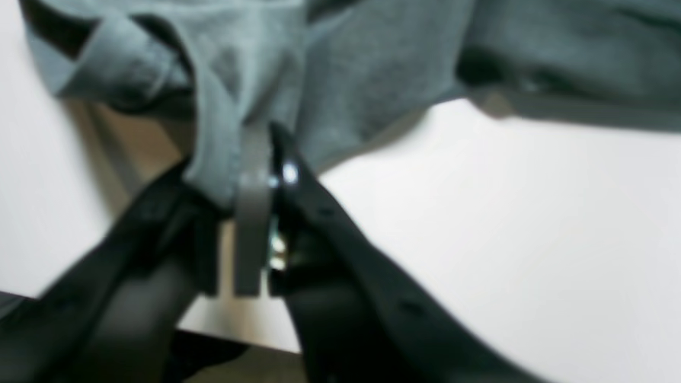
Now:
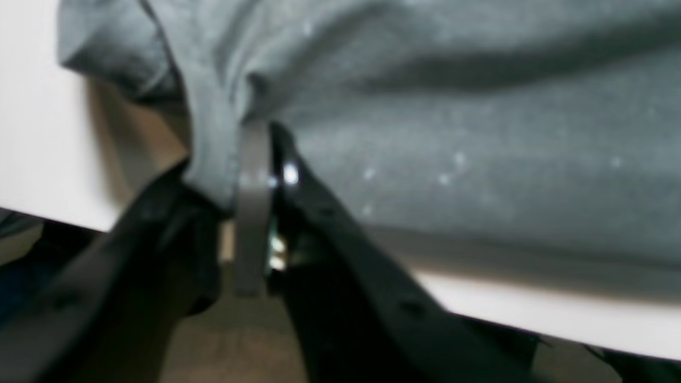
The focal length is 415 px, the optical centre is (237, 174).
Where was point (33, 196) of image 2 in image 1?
hidden
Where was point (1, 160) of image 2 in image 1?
[53, 259]
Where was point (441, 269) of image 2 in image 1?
hidden
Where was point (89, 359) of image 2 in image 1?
on the gripper
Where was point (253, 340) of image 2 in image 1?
out of view
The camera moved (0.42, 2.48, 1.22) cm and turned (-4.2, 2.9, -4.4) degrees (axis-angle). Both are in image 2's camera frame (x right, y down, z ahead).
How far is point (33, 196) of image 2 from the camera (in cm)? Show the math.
In image 1: hidden, so can't triangulate
Depth by eye ~ 18.1 cm
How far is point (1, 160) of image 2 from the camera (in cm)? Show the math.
In image 1: (53, 259)
Lens distortion: small
Without the rotation = (53, 259) rotated by (4.2, -2.9, 4.4) degrees = (25, 214)
Disparity in y = 214 - 160 = 54 px
Pixels from centre = 214 - 174 = 40 px
Depth = (focal length * move down - pixels from centre * move ahead) / disparity = (415 * 2.48 - 40 * 1.22) / 54 = (1029.2 - 48.8) / 54 = 980.4 / 54 = 18.2 cm
